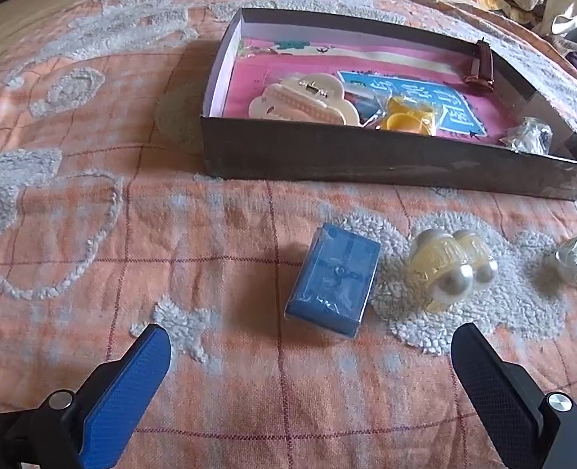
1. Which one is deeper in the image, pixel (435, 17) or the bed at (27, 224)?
pixel (435, 17)
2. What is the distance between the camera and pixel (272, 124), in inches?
6.6 in
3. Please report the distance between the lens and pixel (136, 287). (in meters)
0.152 m
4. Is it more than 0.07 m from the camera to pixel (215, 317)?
yes
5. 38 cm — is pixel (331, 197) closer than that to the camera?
yes
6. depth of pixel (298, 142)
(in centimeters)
17.6 cm
